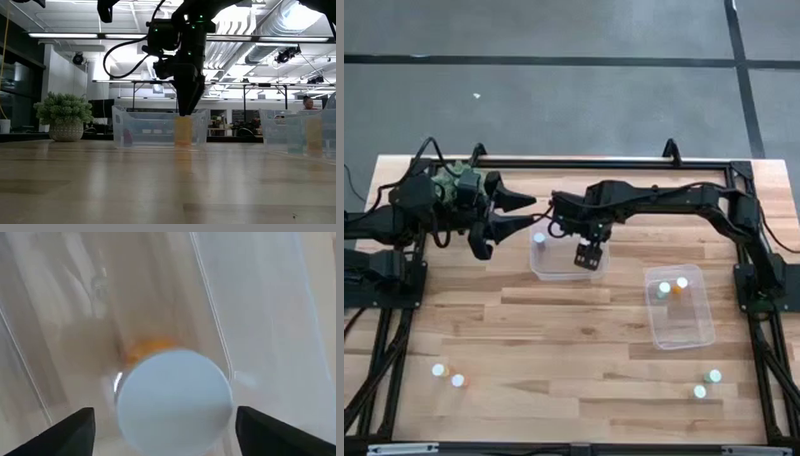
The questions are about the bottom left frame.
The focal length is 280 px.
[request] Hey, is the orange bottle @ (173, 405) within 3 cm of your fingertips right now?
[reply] yes
